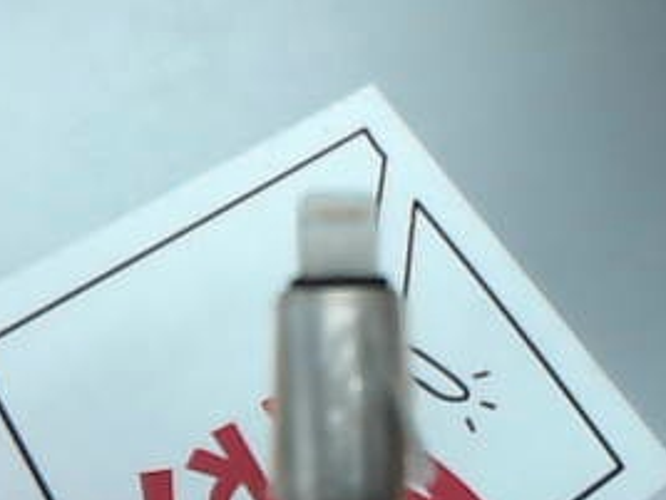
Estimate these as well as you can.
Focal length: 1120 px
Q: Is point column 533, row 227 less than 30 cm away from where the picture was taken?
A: yes
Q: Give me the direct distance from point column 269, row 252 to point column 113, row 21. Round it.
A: 6 cm
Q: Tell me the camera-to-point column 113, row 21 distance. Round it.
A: 22 cm
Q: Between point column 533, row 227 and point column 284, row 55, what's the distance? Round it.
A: 6 cm
